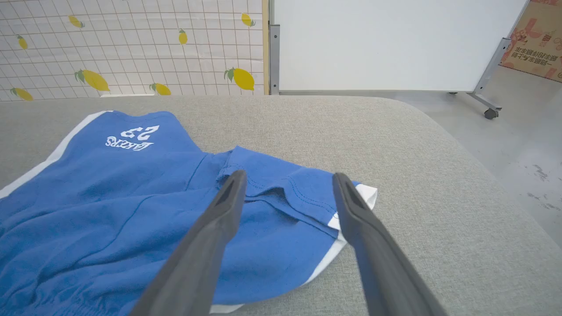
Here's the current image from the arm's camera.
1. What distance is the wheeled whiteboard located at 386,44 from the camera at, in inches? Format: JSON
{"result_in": 39.2}
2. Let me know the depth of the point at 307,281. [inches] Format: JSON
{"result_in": 6.5}
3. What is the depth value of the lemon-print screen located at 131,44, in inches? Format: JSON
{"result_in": 30.0}
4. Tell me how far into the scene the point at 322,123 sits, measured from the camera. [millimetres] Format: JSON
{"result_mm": 345}
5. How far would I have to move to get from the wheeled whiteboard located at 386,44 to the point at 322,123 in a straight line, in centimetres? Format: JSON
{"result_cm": 91.1}
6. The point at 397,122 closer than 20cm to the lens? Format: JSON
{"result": false}
